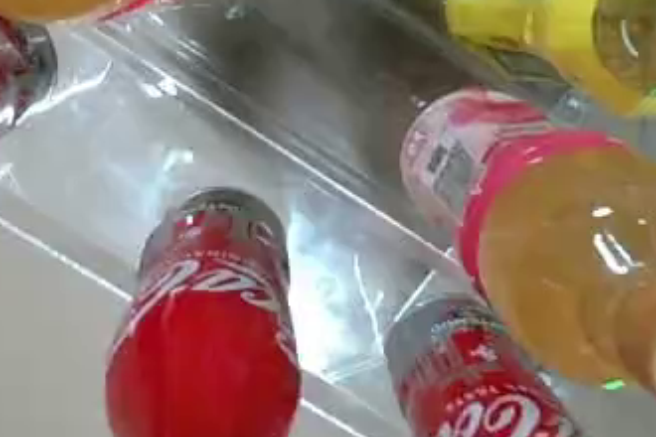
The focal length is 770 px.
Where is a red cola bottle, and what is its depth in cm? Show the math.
Location: (205, 370)
Edges: (110, 421), (289, 427)
Size in the image = √((289 - 110)² + (427 - 421)²) = 179 px
True size ≈ 4.2 cm
Depth = focal length × true size / size in the image = 770 × 4.2 / 179 = 18.1 cm
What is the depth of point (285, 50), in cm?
43.3
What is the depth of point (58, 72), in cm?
29.5
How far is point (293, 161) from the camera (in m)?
0.302
